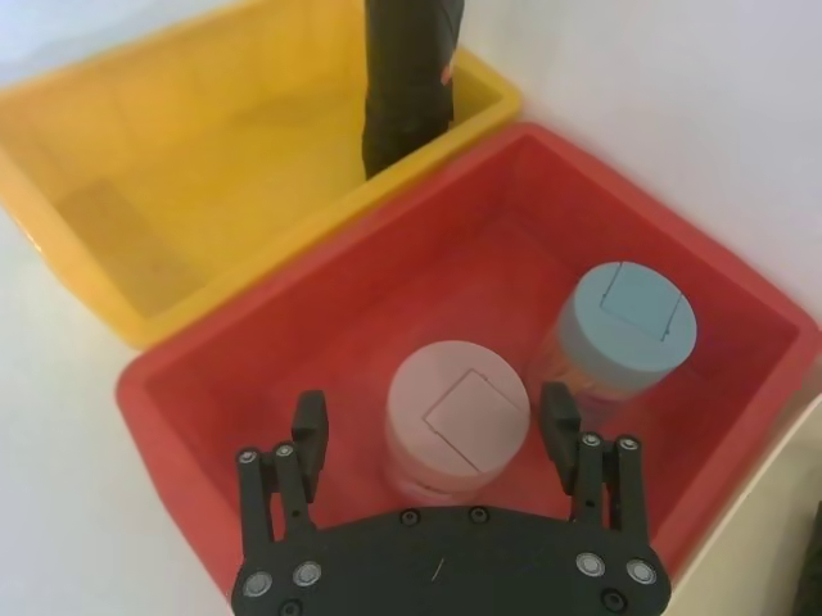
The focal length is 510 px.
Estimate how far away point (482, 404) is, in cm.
17.4
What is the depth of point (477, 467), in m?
0.165
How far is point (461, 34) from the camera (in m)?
0.300
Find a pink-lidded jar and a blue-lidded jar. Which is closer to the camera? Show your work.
Pink-lidded jar: pixel (455, 408), depth ≈ 17.3 cm
Blue-lidded jar: pixel (624, 321), depth ≈ 19.5 cm
Compare the depths: 17.3 < 19.5
Answer: pink-lidded jar
